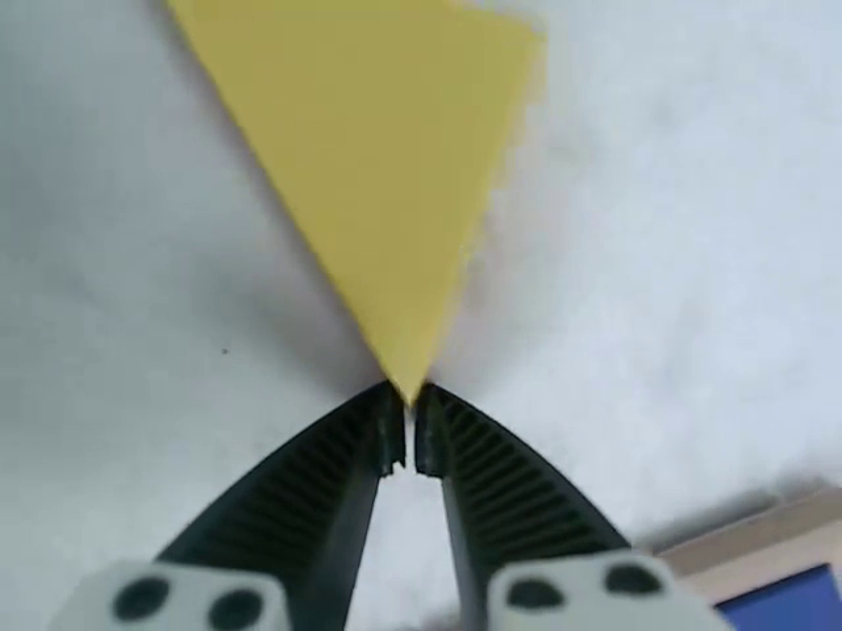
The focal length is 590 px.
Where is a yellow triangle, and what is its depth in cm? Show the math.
Location: (375, 111)
Endpoints: (284, 204), (536, 56)
Size in the image = √((536 − 284)² + (204 − 56)²) = 292 px
Physical size ≈ 5.1 cm
Distance = focal length × physical size / size in the image = 590 × 5.1 / 292 = 10.3 cm
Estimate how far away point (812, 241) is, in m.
0.12
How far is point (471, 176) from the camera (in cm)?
10.9
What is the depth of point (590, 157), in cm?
10.8
